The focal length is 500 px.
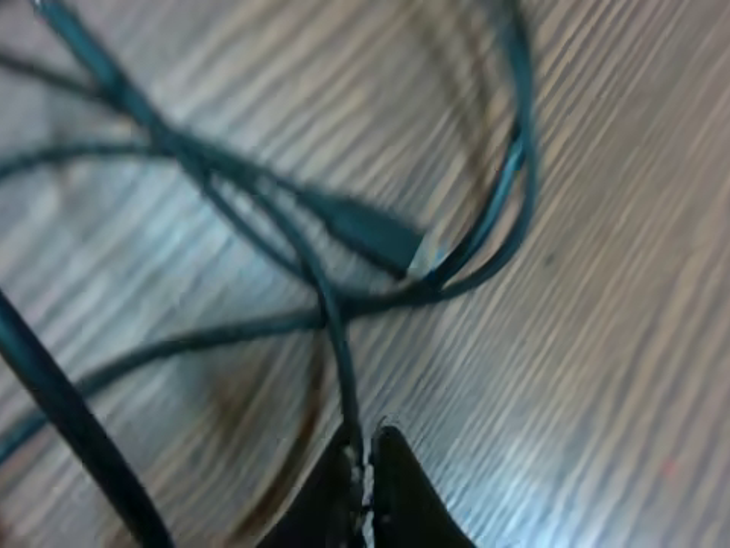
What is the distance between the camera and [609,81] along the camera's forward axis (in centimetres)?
16.3

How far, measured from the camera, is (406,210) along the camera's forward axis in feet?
0.486

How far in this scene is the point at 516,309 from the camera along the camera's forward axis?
15.2 cm

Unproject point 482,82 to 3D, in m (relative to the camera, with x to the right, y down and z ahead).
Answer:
(0.037, -0.060, 0.155)

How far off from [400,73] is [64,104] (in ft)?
0.312

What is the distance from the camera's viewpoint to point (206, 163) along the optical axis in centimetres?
13.9

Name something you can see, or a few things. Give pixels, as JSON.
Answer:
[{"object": "tangled cables", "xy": [377, 233]}]

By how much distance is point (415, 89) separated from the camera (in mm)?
152

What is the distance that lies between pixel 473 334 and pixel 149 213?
99 mm

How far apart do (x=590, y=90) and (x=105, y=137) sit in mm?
150

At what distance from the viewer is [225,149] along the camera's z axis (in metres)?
0.140

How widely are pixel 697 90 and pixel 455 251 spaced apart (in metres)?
0.107

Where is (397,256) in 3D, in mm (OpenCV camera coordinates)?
(9, -5, 140)

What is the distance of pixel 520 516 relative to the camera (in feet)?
0.483

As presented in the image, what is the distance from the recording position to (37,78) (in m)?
0.134
